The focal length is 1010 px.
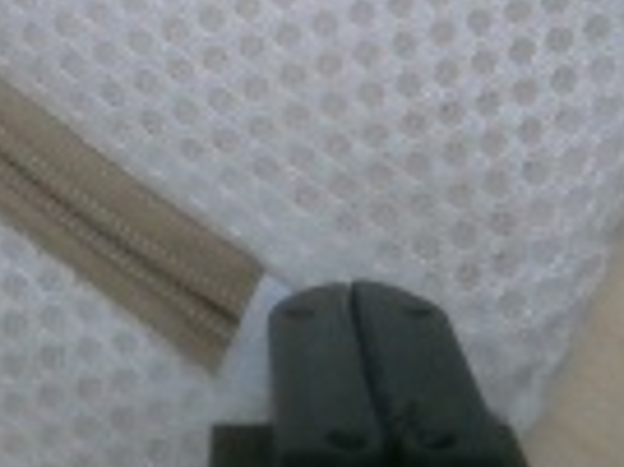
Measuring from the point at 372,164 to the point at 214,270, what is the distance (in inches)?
0.71

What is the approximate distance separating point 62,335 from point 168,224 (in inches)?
0.58

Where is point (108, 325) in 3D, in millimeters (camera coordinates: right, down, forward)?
(-19, 9, 94)

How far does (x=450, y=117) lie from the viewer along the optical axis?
0.316 feet

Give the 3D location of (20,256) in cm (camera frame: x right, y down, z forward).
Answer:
(-2.8, 0.2, 9.6)

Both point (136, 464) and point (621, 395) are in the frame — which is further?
point (621, 395)

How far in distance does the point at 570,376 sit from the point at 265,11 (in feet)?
0.171

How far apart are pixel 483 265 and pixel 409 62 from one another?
0.021 meters

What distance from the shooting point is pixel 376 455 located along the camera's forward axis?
71 millimetres

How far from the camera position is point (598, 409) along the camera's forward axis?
4.42 inches

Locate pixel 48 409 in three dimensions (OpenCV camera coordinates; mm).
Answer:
(-25, 17, 94)

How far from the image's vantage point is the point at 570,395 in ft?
0.370

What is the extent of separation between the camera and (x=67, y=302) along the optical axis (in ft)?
0.312

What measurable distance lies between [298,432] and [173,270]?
0.029m

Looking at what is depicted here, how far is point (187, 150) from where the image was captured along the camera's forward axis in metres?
0.098

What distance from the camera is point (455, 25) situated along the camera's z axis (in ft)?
0.323

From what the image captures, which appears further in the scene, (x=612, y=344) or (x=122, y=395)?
(x=612, y=344)

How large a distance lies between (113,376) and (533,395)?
1.74 inches

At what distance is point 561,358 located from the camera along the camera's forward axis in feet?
0.364

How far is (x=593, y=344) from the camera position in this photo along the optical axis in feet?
0.371
